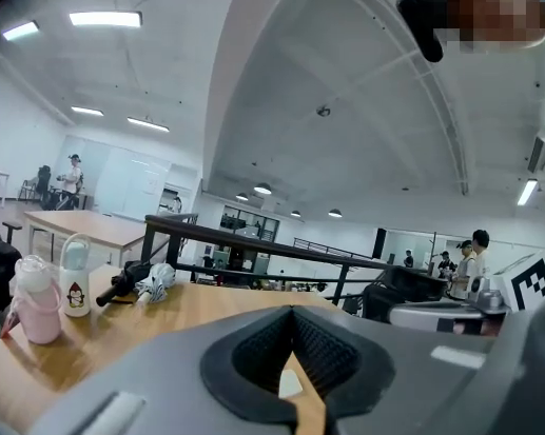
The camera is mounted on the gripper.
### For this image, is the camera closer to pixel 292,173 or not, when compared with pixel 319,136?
no

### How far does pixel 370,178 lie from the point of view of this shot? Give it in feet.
roughly 13.5 ft

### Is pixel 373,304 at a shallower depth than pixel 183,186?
yes

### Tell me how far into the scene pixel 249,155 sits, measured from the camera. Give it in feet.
roughly 15.7 ft

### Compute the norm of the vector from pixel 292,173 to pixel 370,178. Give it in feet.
roughly 8.2 ft

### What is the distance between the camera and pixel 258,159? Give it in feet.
roughly 16.1 ft

